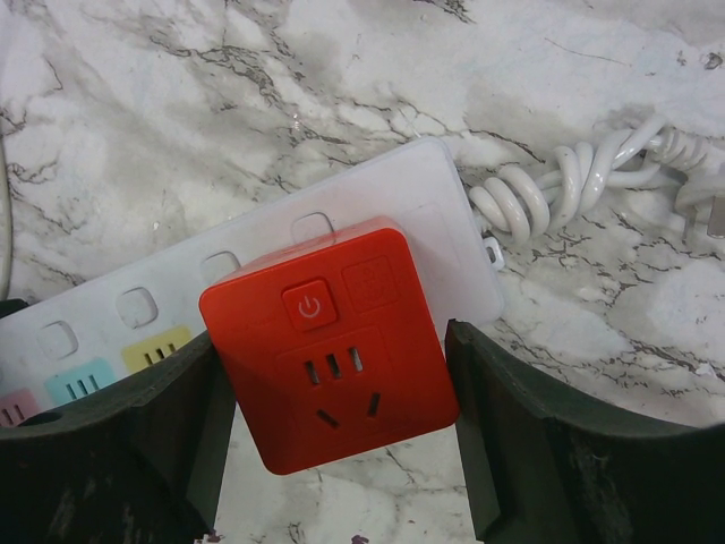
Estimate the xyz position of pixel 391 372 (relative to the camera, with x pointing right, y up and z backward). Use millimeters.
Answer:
(7, -27, -122)

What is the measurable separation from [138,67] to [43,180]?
0.075 m

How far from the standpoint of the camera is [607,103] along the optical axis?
0.623ft

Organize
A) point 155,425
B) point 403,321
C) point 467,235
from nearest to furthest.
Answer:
point 155,425
point 403,321
point 467,235

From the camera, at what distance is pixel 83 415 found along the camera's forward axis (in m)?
0.074

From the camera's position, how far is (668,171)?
7.52 inches

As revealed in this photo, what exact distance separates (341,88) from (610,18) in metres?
0.118

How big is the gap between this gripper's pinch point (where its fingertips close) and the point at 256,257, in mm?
57

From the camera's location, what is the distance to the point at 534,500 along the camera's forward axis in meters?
0.074

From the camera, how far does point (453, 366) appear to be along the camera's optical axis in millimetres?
135

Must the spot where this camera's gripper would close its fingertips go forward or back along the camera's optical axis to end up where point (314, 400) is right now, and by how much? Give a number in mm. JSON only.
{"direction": "back", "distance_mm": 26}

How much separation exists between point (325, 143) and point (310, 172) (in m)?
0.015

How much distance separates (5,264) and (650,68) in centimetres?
32.0

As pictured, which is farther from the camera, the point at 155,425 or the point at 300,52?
the point at 300,52

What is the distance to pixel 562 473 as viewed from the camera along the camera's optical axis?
62 millimetres

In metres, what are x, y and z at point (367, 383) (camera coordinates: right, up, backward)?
(0.000, -0.030, -0.122)

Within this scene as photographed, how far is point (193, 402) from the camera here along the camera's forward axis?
0.101 meters

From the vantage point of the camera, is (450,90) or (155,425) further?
(450,90)

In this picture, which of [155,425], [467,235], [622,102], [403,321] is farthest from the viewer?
[622,102]

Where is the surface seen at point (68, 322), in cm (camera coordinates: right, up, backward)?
(-12.9, -2.0, -19.1)

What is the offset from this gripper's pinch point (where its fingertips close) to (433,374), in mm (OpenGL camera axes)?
(24, -8, 27)

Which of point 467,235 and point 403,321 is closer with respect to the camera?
point 403,321

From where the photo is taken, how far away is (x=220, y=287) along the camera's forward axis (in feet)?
0.390

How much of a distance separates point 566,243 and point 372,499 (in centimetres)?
15.8

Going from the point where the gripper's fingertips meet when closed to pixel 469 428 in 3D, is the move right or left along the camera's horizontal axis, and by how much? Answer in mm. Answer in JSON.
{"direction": "right", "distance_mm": 34}

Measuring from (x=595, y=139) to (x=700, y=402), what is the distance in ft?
0.429

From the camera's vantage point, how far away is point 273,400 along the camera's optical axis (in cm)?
12.3
